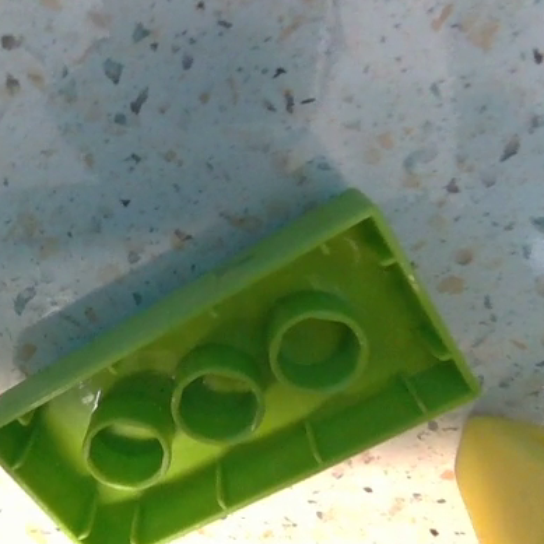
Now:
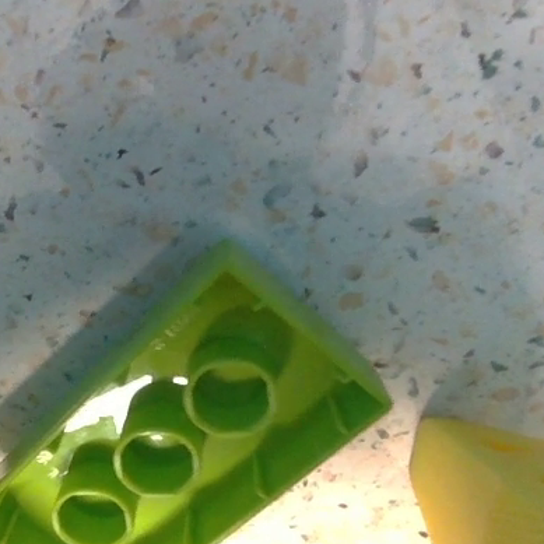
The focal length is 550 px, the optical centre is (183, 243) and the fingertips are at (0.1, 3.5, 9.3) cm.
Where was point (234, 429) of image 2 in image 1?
[308, 386]
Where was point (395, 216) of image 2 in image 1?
[523, 209]
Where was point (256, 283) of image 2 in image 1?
[391, 238]
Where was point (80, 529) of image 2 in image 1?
[106, 462]
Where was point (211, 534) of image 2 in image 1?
[248, 492]
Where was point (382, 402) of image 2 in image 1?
[471, 388]
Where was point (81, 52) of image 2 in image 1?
out of view
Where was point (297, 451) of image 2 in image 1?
[360, 422]
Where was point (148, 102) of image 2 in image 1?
[325, 26]
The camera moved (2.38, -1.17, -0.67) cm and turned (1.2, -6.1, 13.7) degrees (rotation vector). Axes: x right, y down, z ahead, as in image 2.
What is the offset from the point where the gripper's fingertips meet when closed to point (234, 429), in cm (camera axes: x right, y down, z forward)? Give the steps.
Match in image 1: (308, 386)
Lens distortion: small
With the camera's turn undone = (308, 386) rotated by (-1.2, 6.1, -13.7) degrees = (405, 361)
Parallax in x = 405 - 234 = 171 px
Pixels from centre = 405 - 183 = 222 px
Depth = (focal length × move right - pixels from centre × move ahead) / parallax = (550 × 2.38 - 222 × (-0.67)) / 171 = (1309 - (-148.74)) / 171 = 1457.74 / 171 = 8.5 cm
Right of the camera = (x - centre x) × depth / focal length = (234 - 183) × 8.5 / 550 = 0.8 cm
Down from the camera = (y - centre y) × depth / focal length = (429 - 243) × 8.5 / 550 = 2.9 cm
From the fingertips = (right, down, depth) - fingertips = (0.8, 2.9, 8.5) - (0.1, 3.5, 9.3) = (0.7, -0.6, -0.8) cm
Between the fingers? yes
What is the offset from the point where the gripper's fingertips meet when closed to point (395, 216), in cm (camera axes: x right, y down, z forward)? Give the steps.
Match in image 1: (523, 209)
Lens distortion: small
With the camera's turn undone = (523, 209) rotated by (-1.2, 6.1, -13.7) degrees = (590, 126)
Parallax in x = 590 - 395 = 195 px
Pixels from centre = 590 - 183 = 407 px
Depth = (focal length × move right - pixels from centre × move ahead) / parallax = (550 × 2.38 - 407 × (-0.67)) / 195 = (1309 - (-272.69)) / 195 = 1581.69 / 195 = 8.1 cm
Right of the camera = (x - centre x) × depth / focal length = (395 - 183) × 8.1 / 550 = 3.1 cm
Down from the camera = (y - centre y) × depth / focal length = (216 - 243) × 8.1 / 550 = -0.4 cm
From the fingertips = (right, down, depth) - fingertips = (3.1, -0.4, 8.1) - (0.1, 3.5, 9.3) = (3.0, -3.9, -1.2) cm
Between the fingers? no
